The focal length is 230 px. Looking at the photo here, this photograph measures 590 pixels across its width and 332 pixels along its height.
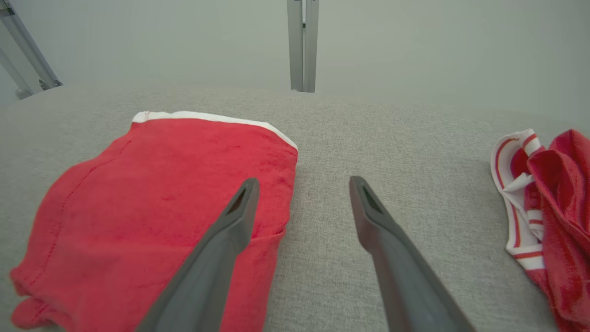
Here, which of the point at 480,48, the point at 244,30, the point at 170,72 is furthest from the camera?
the point at 170,72

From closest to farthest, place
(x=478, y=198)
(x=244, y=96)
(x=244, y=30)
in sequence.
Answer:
1. (x=478, y=198)
2. (x=244, y=96)
3. (x=244, y=30)

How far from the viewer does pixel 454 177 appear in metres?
0.22

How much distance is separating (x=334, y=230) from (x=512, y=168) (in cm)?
18.7

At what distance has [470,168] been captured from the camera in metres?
0.23

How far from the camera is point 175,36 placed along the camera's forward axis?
681 millimetres

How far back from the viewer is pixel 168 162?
0.535ft

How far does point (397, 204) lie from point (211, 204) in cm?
15.1

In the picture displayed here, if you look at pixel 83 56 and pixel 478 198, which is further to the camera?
pixel 83 56

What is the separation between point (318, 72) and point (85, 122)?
0.54 meters

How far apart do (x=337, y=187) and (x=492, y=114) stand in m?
0.30

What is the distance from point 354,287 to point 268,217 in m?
0.07

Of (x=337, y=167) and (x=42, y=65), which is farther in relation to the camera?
(x=42, y=65)

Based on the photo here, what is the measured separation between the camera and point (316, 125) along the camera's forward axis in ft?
0.95

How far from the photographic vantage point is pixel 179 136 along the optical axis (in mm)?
176

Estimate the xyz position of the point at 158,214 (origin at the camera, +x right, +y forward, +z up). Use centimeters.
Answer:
(-8.4, 14.0, -3.1)

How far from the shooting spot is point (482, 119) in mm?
314

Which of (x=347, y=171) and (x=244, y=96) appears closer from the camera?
(x=347, y=171)

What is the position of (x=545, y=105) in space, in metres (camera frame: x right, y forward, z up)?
(0.657, 0.560, 0.153)

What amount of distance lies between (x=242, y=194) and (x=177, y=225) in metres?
0.07

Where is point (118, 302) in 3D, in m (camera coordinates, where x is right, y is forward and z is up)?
(-0.086, 0.107, -0.068)

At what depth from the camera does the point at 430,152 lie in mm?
248

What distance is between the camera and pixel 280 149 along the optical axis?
18.5cm
